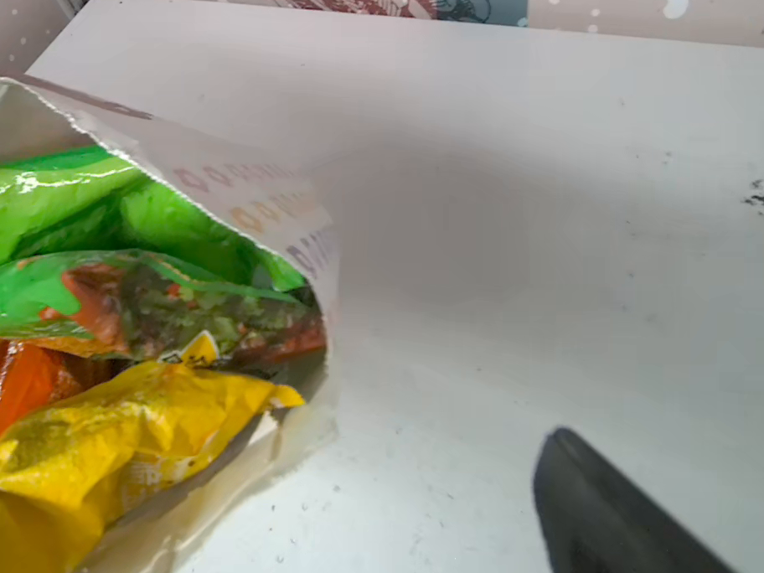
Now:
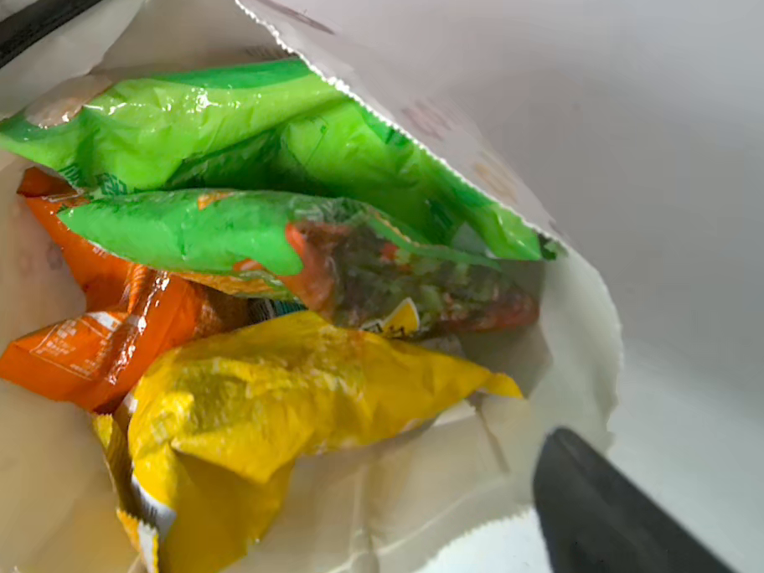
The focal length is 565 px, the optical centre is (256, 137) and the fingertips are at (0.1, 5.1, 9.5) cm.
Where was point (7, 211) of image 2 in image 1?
out of view
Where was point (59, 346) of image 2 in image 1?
out of view
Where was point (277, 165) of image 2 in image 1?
[123, 235]
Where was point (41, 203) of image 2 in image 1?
out of view
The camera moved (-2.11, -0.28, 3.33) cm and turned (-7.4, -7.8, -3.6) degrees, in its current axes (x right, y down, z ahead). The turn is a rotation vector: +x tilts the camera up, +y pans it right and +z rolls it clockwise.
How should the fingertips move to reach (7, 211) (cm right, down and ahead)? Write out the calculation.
Same point in image 1: out of view, so can't triangulate
Estimated depth ≈ 23.5 cm
Right of the camera ≈ -10.4 cm
Down from the camera ≈ 2.9 cm
Offset = (right, down, depth) - fingertips = (-10.4, 2.9, 23.5) - (0.1, 5.1, 9.5) = (-10.5, -2.2, 14.0) cm
Between the fingers? no
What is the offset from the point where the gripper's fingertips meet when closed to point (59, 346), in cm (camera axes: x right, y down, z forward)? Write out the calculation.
Same point in image 1: out of view, so can't triangulate
Estimated depth ≈ 21.1 cm
Right of the camera ≈ -7.4 cm
Down from the camera ≈ 7.3 cm
Offset = (right, down, depth) - fingertips = (-7.4, 7.3, 21.1) - (0.1, 5.1, 9.5) = (-7.5, 2.2, 11.6) cm
Between the fingers? no
